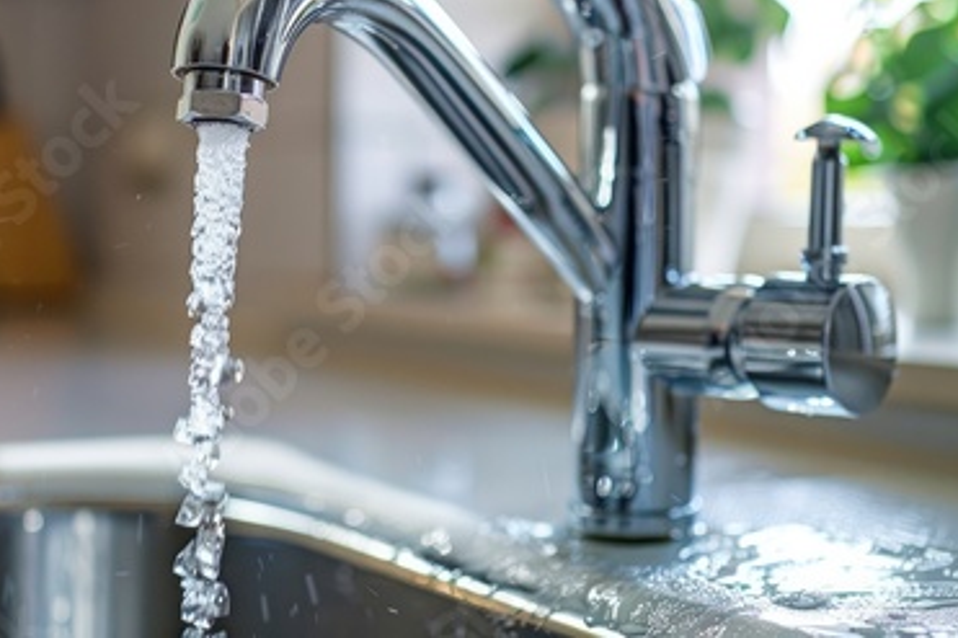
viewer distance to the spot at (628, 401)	1045 millimetres
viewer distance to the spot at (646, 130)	1049 millimetres
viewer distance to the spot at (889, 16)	1490 millimetres
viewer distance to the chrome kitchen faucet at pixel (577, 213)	1027 millimetres
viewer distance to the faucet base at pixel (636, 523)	1047 millimetres
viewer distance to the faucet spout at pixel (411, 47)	947 millimetres
